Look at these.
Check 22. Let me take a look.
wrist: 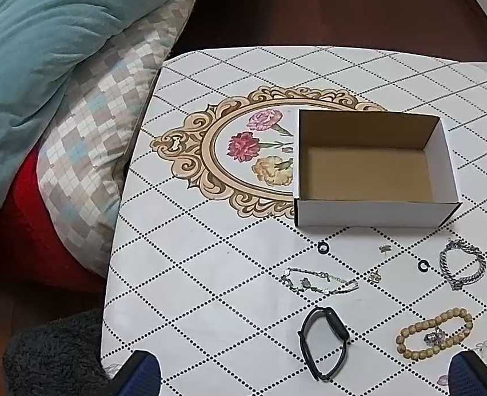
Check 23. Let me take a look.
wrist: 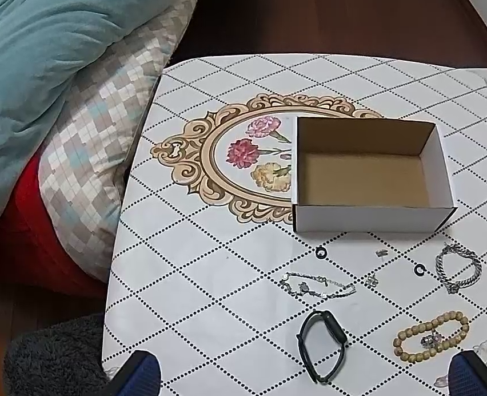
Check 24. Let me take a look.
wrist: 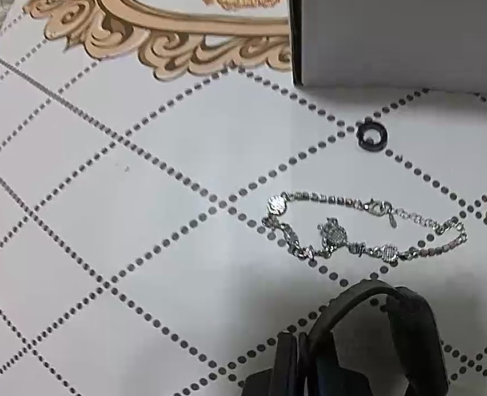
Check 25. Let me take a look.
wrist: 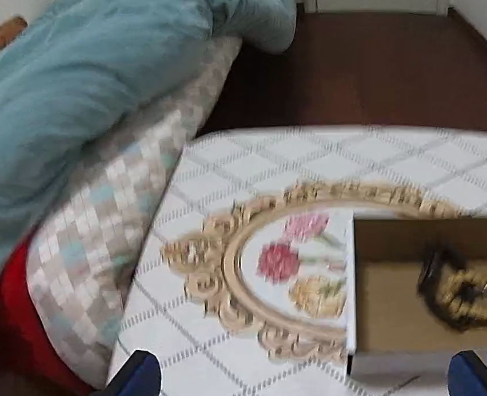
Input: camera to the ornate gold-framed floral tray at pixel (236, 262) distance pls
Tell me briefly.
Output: It's about 35.7 cm away.
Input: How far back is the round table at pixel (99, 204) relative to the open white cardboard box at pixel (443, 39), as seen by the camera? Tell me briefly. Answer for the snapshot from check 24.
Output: The gap is 4.6 cm.
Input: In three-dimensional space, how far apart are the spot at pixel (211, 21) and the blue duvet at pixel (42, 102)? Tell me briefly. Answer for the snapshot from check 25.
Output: roughly 41.7 cm
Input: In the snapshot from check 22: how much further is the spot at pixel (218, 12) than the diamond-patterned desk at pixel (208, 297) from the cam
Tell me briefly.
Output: Close to 95.5 cm.
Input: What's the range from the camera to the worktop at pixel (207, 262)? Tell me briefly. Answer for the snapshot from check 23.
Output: Close to 40.7 cm.
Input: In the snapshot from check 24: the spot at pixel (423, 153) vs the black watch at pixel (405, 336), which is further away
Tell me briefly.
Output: The spot at pixel (423, 153), by depth.
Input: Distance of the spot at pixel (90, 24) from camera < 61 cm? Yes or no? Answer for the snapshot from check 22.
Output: Yes
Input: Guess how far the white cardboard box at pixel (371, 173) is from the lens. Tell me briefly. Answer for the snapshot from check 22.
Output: 41.6 cm.
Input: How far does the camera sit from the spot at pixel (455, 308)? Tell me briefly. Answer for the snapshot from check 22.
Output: Around 32.3 cm.
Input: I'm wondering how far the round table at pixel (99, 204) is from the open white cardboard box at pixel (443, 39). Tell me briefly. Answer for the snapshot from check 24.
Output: Just about 16.1 cm.
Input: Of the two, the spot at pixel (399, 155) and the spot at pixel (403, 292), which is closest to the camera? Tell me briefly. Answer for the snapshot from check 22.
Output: The spot at pixel (403, 292) is in front.
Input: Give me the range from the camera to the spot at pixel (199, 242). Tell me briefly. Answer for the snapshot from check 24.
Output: The depth is 14.2 cm.
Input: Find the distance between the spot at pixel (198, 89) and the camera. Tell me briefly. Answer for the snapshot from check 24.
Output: I'd say 16.1 cm.
